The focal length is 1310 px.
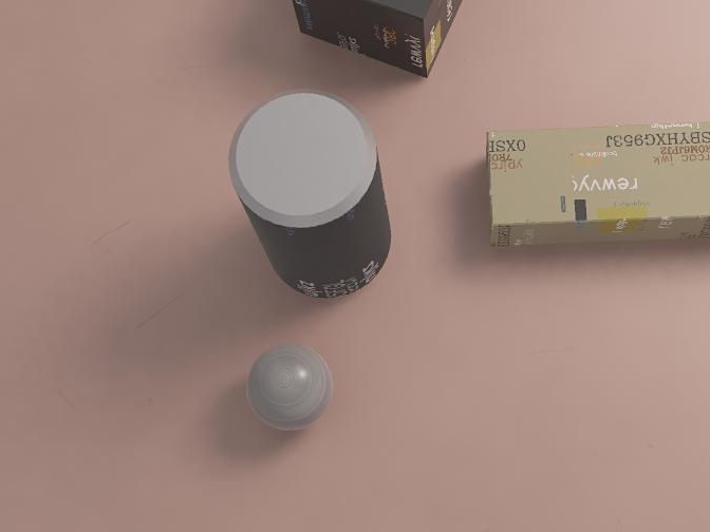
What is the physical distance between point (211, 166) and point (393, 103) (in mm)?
104

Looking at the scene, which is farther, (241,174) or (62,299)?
(62,299)

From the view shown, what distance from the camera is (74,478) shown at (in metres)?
0.666

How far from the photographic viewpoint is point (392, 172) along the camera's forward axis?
2.300ft

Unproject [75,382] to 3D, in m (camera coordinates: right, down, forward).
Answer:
(-0.144, 0.060, 0.681)

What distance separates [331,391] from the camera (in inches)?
25.32

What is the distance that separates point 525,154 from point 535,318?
0.276 ft

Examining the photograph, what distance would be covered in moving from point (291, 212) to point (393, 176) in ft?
0.467

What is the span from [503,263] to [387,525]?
0.147 metres

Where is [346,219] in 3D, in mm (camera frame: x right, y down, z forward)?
(-4, -21, 578)

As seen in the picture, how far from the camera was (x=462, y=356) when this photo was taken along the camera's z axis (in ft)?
2.192

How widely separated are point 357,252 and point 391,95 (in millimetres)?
125

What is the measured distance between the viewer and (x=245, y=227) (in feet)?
2.292

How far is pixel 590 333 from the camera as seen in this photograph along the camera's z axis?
0.666 metres

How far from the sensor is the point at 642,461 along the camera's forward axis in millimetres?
645

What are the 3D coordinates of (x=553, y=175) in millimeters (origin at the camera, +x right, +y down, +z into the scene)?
(100, -45, 656)

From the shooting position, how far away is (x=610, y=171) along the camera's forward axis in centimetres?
65.4

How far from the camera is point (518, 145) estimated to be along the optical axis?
663 millimetres

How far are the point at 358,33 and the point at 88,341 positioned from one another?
0.709 feet
